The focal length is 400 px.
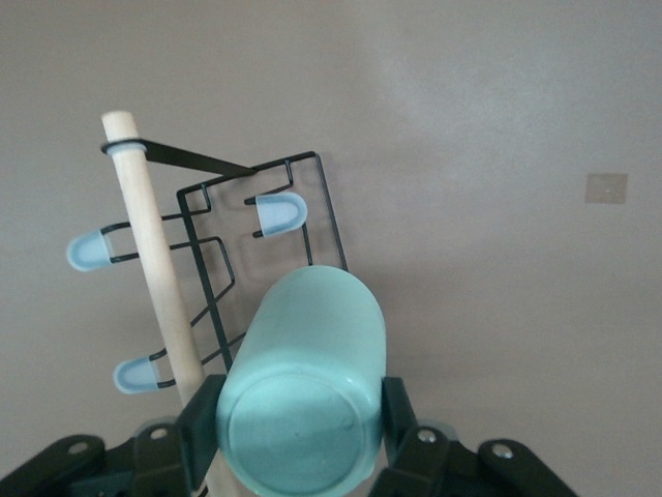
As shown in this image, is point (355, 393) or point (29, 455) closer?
point (355, 393)

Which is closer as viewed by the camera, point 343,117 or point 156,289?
point 156,289

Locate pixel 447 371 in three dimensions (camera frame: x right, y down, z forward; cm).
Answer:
(9.9, 10.5, 34.7)

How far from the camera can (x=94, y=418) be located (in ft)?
1.318

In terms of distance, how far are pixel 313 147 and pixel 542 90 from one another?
0.186 m

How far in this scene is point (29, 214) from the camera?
1.260ft

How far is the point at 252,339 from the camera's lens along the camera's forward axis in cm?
14.9

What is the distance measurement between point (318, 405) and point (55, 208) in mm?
375

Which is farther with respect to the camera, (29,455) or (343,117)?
(29,455)

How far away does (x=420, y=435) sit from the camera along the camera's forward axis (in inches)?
4.43

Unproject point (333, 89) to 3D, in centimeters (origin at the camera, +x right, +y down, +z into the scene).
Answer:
(0.0, -13.3, 33.2)

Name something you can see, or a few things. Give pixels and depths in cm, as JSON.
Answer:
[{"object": "green cup", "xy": [305, 393], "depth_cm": 12.6}, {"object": "holder", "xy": [222, 260], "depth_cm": 36.2}]

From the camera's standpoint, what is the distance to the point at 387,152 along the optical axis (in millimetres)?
332

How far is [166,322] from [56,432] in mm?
346

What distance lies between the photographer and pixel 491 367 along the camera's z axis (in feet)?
1.118

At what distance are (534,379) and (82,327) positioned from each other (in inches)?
16.65

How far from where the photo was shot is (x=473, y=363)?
34.3 cm

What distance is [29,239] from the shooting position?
38.7 cm
